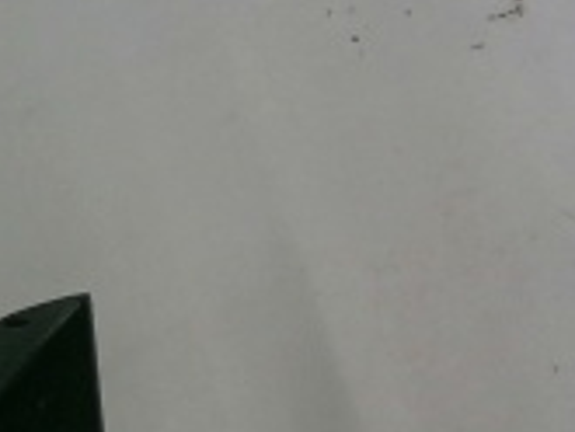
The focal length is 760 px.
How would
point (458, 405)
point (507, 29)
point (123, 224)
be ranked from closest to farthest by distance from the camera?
1. point (458, 405)
2. point (123, 224)
3. point (507, 29)

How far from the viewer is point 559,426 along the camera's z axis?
218 millimetres

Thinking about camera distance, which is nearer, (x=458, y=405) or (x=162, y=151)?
(x=458, y=405)

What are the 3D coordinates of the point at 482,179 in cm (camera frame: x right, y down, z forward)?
(6.3, -1.1, 24.4)

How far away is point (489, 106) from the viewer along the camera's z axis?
25.2 centimetres

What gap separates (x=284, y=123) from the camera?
25.2 cm

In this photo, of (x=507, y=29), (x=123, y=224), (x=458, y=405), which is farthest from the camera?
(x=507, y=29)

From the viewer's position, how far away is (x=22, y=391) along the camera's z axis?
0.077m

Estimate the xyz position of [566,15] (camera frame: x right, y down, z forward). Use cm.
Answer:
(9.5, -6.8, 26.3)

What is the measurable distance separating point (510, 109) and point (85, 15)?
0.146 meters

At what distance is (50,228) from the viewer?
24.2cm

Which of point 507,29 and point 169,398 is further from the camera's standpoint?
point 507,29

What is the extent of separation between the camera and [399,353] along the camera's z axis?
0.226 metres

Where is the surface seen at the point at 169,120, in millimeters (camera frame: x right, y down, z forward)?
(-38, -31, 253)

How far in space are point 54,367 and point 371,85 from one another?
0.188 meters

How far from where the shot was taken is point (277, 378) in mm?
225

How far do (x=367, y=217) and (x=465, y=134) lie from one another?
0.142 ft

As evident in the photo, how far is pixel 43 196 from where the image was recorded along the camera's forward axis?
245 mm

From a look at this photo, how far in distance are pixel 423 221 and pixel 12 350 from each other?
17.4cm

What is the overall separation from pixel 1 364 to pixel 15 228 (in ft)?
0.565

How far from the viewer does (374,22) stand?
0.263 metres

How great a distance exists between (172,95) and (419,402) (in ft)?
0.417
